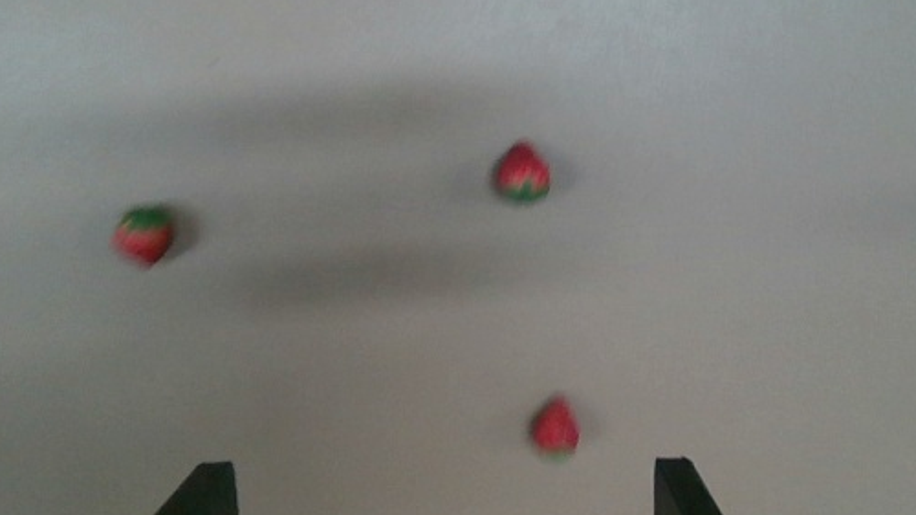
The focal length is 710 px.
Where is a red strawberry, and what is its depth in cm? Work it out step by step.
Location: (145, 231)
Edges: (132, 259), (159, 205)
Size in pixels = √((159 - 132)² + (259 - 205)²) = 60 px
Actual size ≈ 3.6 cm
Distance = focal length × actual size / size in pixels = 710 × 3.6 / 60 = 42.6 cm
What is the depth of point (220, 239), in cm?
44.2
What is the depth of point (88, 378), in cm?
46.4
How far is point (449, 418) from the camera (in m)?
0.472
